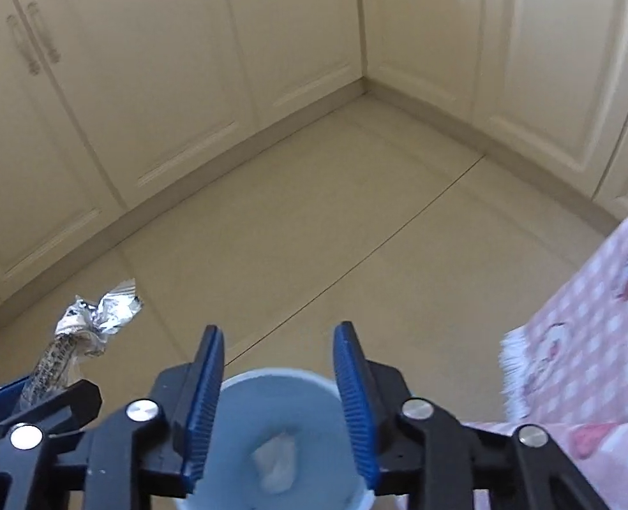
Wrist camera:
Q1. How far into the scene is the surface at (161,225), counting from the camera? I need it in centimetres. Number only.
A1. 97.9

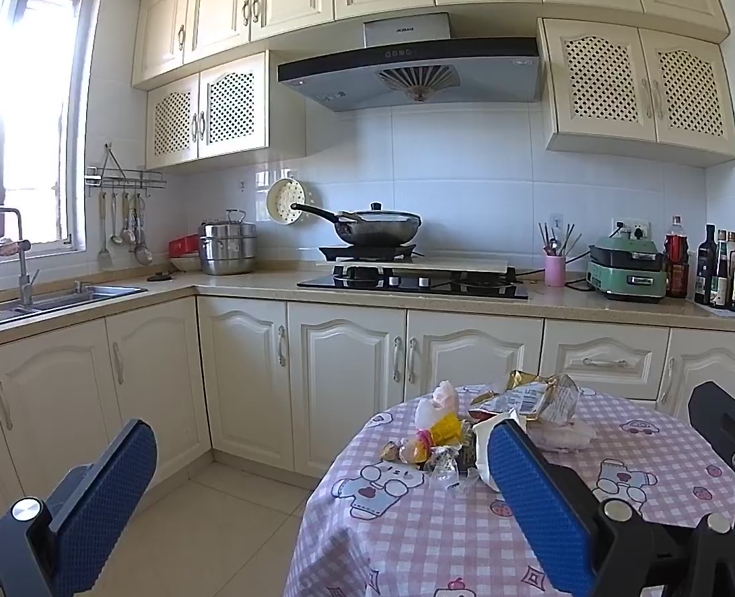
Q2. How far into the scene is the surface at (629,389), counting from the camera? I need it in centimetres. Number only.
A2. 102.3

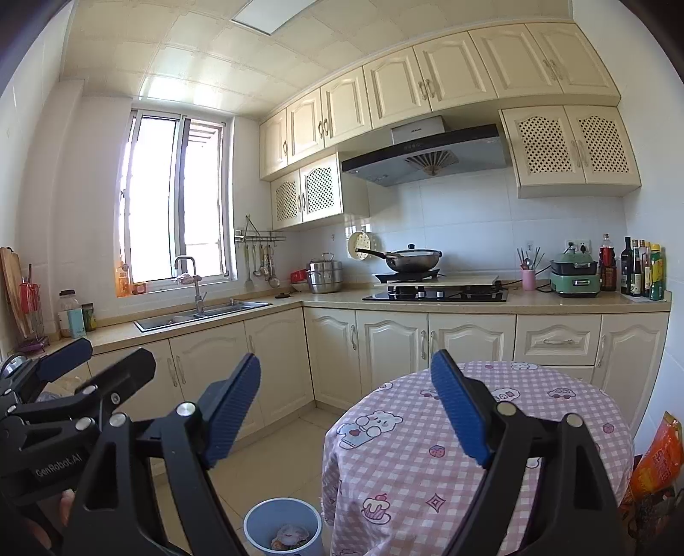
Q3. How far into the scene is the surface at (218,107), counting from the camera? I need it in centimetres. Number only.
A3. 158.6

